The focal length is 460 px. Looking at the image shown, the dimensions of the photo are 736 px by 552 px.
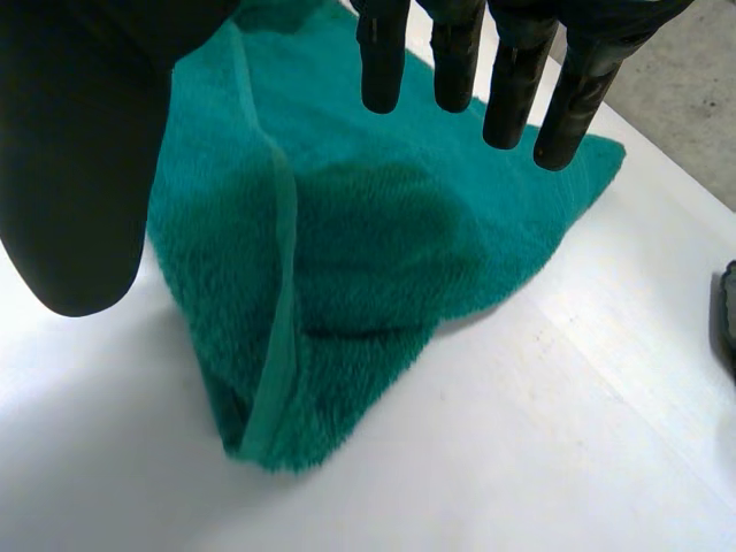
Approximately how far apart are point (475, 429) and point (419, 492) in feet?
0.13

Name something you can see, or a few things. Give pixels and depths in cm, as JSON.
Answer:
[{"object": "towel", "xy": [358, 254], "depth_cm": 20.6}]

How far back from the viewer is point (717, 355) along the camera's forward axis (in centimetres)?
31.3

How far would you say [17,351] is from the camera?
0.431ft

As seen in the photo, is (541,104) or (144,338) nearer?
(144,338)

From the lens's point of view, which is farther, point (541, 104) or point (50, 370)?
point (541, 104)

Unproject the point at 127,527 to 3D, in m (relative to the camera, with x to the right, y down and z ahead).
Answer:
(-0.063, 0.068, 0.120)

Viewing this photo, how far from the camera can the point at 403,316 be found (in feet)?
0.65

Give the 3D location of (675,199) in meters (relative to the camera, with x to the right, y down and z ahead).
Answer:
(0.353, -0.082, 0.509)

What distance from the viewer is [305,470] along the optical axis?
146 millimetres

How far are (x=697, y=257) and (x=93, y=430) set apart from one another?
49.0 cm

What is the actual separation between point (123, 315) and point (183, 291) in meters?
0.02

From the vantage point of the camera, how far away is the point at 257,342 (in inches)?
6.38

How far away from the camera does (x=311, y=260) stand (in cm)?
19.6

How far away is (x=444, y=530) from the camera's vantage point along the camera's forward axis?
152 millimetres

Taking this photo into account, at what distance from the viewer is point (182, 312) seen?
15.9 centimetres

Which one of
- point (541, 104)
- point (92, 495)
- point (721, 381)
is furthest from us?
point (541, 104)

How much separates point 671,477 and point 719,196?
566 mm
